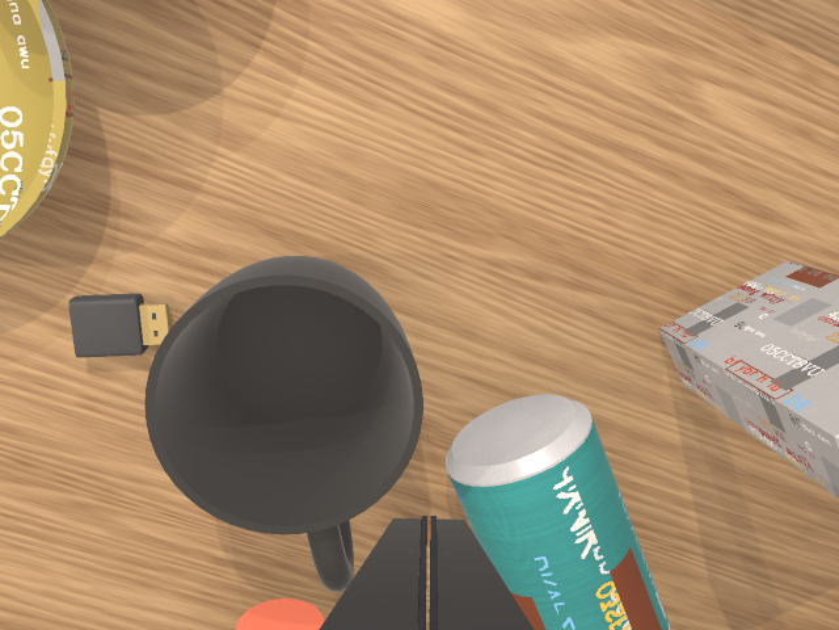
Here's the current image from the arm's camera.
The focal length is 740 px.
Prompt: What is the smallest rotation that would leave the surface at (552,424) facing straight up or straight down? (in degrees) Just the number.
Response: 90

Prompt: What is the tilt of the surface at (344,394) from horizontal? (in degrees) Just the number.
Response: 0

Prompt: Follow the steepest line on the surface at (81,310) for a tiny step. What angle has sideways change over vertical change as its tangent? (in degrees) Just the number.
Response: 87

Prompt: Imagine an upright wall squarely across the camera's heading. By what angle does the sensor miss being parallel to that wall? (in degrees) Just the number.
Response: 75

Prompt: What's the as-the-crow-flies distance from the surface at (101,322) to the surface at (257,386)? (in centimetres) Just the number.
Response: 5.7

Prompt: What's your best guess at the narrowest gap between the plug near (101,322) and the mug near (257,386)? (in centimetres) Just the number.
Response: 1.2

